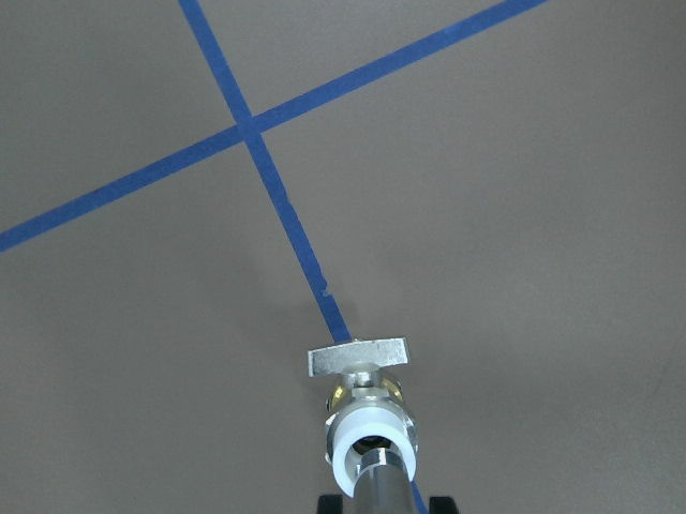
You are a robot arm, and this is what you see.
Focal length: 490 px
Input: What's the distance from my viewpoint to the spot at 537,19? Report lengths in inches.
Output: Roughly 10.8 inches from the viewpoint.
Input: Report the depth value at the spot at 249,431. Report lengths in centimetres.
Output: Maybe 29.2 centimetres.
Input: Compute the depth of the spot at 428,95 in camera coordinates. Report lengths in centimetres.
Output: The camera is 27.9 centimetres from the spot at 428,95.
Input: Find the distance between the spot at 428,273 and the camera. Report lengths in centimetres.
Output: Around 28.5 centimetres.
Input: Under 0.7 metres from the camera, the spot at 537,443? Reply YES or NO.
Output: YES
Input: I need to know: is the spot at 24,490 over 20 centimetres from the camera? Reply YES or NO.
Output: YES
